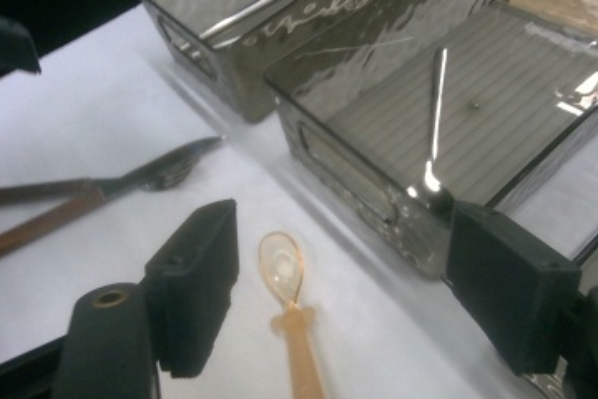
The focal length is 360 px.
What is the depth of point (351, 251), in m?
0.237
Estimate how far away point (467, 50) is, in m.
0.311
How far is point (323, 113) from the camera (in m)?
0.288
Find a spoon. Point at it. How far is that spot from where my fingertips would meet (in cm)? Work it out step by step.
Where the fingertips would meet: pixel (338, 221), depth ≈ 11.2 cm
Spoon: pixel (279, 253), depth ≈ 24.4 cm
Ahead = object depth - fingertip depth = 24.4 - 11.2 = 13.2 cm
Right of the fingertips ≈ -2.9 cm
Down from the fingertips ≈ 3.0 cm
Distance = sqrt(ahead^2 + right^2 + down^2) = sqrt(13.2^2 + (-2.9)^2 + 3.0^2) = 13.8 cm
